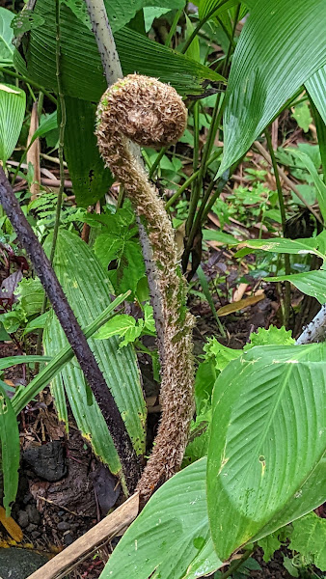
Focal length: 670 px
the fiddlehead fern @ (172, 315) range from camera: 4 ft.
